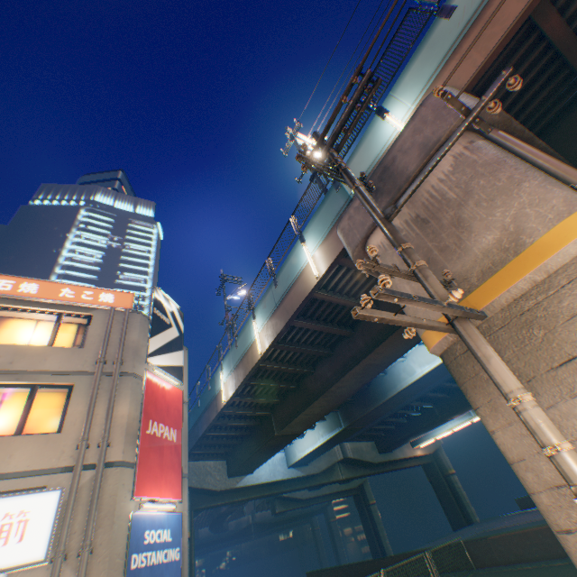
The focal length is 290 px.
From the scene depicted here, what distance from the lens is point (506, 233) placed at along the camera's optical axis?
15.3 ft

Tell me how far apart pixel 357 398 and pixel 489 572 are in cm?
963

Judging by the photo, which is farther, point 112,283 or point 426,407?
point 112,283

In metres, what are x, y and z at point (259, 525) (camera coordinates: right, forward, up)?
(-5.72, 56.28, -46.17)

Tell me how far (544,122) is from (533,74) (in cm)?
151

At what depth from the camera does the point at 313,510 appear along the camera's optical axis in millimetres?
57781

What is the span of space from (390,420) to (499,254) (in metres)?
27.1

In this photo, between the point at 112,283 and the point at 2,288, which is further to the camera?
the point at 112,283

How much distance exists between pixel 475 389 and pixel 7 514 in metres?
10.9

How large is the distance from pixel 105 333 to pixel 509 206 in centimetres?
1277

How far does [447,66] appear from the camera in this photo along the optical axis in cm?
707

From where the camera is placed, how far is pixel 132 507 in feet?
28.6

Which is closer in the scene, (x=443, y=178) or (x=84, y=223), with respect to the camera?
(x=443, y=178)

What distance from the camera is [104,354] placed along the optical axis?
10500 mm

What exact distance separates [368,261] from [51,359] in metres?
11.5

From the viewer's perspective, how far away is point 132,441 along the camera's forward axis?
9617 mm

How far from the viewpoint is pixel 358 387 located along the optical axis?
1491 centimetres

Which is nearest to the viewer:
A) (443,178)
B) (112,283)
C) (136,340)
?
(443,178)

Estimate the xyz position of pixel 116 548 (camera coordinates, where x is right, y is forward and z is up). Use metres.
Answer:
(-4.62, 7.77, -7.00)

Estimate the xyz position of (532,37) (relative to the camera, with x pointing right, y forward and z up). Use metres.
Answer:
(5.38, 6.36, 5.54)

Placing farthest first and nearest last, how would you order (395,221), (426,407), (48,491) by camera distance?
1. (426,407)
2. (48,491)
3. (395,221)

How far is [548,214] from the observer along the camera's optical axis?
13.9ft

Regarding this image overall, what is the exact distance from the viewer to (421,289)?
5816mm
